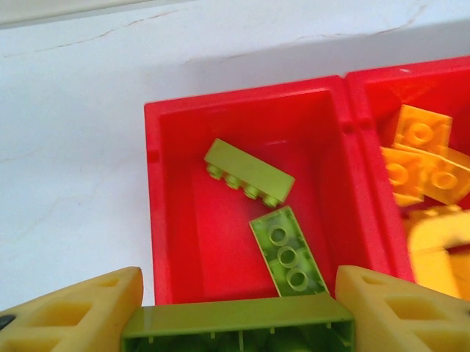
Measure the width of the green brick at <242, 170> from the image. Reply in plain English. Answer: To fit around the green brick at <242, 170>, the fingers should spread 24 mm.
How far is it from the green brick at <242, 170> over to the red tray at <436, 86>? Reply in plain English. Answer: The distance of the green brick at <242, 170> from the red tray at <436, 86> is about 136 mm.
How long do you think the green brick at <242, 170> is? Reply in plain English. Answer: At its longest, the green brick at <242, 170> measures roughly 64 mm.
